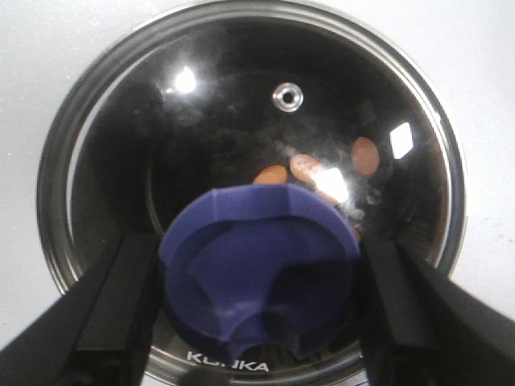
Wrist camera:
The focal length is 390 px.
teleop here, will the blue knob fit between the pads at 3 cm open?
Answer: No.
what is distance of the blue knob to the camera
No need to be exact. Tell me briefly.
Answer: I'd say 10 cm.
